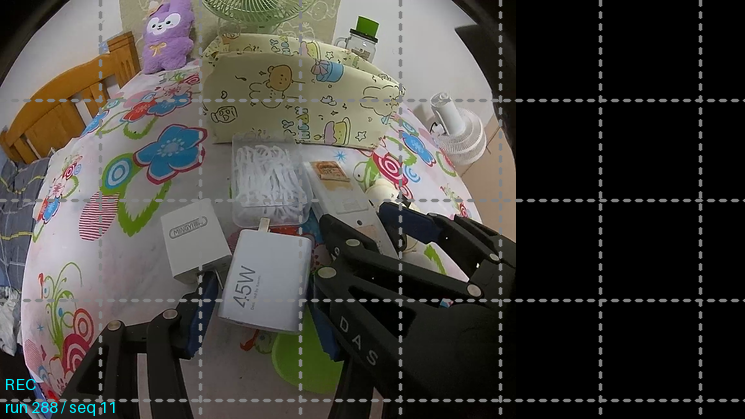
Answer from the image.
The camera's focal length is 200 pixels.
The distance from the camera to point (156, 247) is 139 millimeters.
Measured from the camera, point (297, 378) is 96 millimeters away.
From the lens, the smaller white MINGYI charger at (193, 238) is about 117 millimeters away.
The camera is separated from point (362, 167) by 192 millimeters.
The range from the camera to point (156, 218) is 150 millimeters.
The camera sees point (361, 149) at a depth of 209 millimeters.
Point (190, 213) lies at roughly 126 millimeters from the camera.
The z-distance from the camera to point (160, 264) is 133 millimeters.
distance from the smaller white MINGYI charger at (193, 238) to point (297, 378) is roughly 112 millimeters
